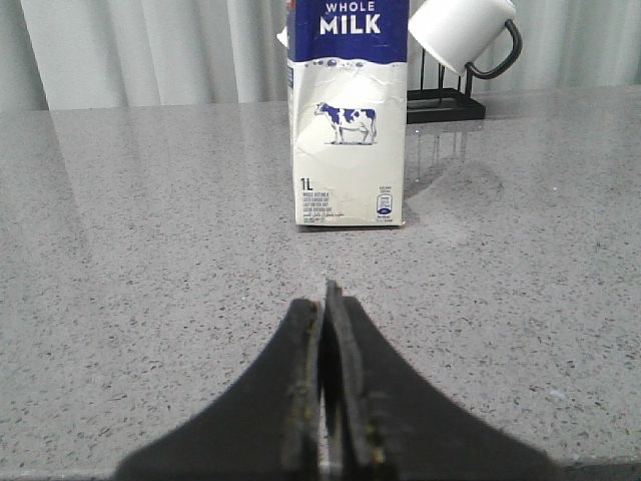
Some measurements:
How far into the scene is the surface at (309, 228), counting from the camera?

13.6 inches

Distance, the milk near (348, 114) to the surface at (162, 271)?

5.9 inches

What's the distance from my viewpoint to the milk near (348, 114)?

12.0 inches

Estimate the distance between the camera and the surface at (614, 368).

8.3 inches

